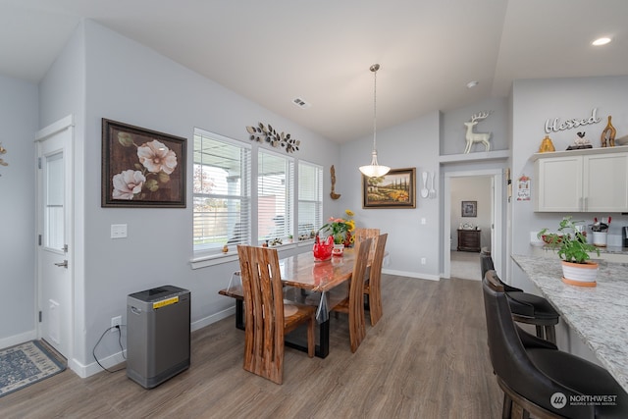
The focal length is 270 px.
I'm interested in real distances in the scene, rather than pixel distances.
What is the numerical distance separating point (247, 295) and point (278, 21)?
244cm

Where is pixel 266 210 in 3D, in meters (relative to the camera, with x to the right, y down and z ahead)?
(-0.72, 0.01, 4.10)

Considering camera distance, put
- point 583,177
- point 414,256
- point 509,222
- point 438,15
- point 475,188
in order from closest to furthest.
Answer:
point 438,15 → point 583,177 → point 509,222 → point 414,256 → point 475,188

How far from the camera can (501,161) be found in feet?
16.1

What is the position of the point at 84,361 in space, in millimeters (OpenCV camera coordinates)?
(-1839, 1221, 2178)

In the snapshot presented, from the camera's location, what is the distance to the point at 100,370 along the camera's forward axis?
7.36 ft

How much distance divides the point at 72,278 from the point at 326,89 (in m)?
3.49

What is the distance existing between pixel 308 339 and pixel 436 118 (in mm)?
4567

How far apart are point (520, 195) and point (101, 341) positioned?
522 centimetres

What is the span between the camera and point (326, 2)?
2311 mm

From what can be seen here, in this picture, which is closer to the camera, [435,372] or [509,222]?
[435,372]

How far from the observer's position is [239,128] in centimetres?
359

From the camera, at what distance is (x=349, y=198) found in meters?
6.10

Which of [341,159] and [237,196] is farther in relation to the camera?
[341,159]

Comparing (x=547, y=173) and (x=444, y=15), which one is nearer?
(x=444, y=15)

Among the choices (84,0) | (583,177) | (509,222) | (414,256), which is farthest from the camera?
(414,256)

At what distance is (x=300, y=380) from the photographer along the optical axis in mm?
2162

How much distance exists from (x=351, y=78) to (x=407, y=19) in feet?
3.46

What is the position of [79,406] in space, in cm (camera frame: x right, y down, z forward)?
(-161, 135, 186)

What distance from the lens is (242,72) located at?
10.3 ft

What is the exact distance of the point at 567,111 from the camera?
3656 mm

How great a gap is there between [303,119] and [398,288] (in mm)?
3322

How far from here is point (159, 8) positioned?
2156 millimetres
